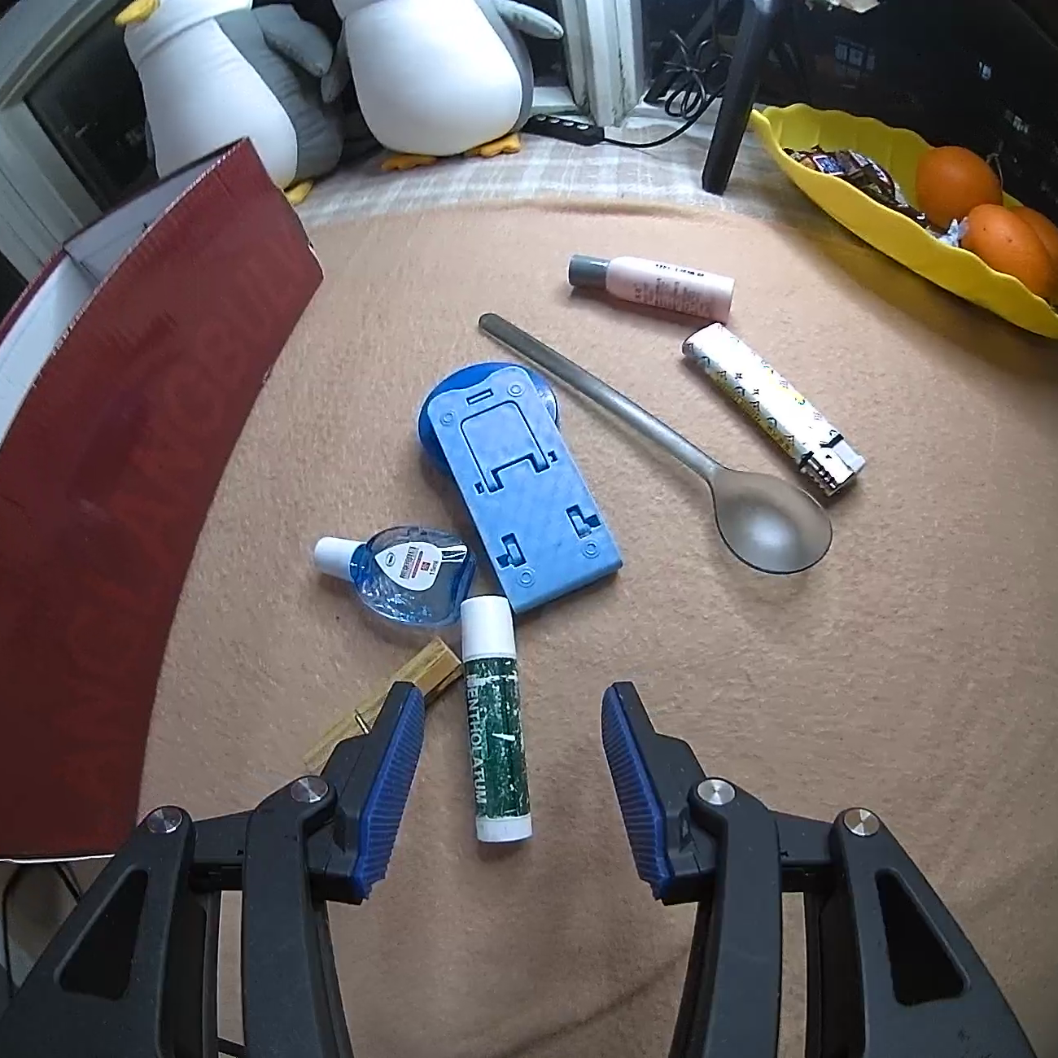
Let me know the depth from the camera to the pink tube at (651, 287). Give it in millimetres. 180 mm
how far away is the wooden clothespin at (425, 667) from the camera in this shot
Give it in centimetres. 14.3 cm
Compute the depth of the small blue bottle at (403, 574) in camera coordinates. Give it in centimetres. 14.8 cm
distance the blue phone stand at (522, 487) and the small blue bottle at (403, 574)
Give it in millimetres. 45 mm
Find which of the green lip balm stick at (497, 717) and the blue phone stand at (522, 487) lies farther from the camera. The blue phone stand
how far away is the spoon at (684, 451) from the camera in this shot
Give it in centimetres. 15.8 cm
